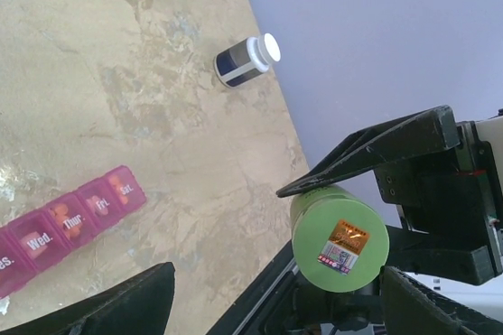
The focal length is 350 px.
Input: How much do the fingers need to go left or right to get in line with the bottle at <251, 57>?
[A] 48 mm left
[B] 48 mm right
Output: [A]
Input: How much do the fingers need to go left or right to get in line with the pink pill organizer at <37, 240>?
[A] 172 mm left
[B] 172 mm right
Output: [A]
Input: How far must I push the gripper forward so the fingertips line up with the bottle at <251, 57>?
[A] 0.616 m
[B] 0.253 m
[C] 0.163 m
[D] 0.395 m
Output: [D]
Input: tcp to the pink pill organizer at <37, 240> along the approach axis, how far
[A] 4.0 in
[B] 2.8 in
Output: [B]
